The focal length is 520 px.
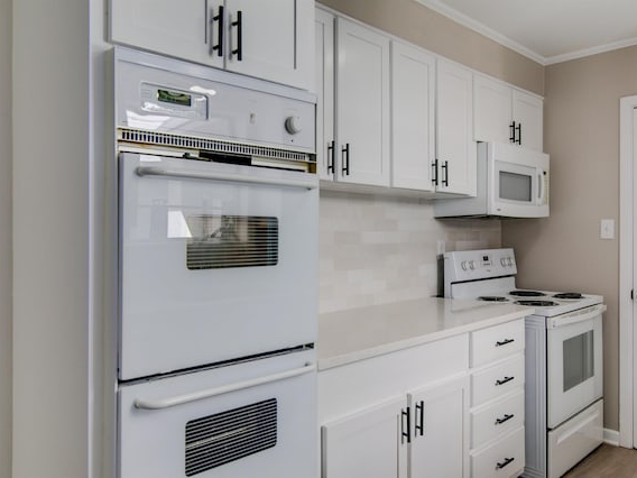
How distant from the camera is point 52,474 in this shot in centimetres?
127

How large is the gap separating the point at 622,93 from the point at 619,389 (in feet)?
6.04

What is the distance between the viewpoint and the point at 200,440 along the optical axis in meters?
1.28

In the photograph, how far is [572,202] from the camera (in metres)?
3.43

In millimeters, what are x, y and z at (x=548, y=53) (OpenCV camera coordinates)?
(1520, -1224, 3412)

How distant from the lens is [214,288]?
4.29ft

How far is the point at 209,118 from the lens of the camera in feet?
4.30

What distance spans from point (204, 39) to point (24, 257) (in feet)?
2.46

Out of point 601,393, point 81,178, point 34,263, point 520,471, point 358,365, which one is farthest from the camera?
point 601,393

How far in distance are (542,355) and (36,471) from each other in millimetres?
2277

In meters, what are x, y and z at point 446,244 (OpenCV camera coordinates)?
(0.80, 0.03, 3.22)

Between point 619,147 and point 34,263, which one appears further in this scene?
point 619,147

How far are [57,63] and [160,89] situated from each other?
0.25 m

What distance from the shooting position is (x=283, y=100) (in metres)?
1.48

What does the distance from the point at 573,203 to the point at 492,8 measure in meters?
1.42

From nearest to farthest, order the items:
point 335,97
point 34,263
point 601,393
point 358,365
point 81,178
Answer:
1. point 81,178
2. point 34,263
3. point 358,365
4. point 335,97
5. point 601,393

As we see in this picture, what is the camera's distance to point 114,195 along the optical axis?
1.15 metres

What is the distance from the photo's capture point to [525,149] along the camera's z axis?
3.17 metres

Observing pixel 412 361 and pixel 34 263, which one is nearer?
pixel 34 263

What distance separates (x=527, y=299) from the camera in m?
3.10

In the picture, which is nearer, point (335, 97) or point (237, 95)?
point (237, 95)

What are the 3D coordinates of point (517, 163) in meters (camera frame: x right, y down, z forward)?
(1.18, -0.45, 3.08)

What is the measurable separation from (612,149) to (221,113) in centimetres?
285
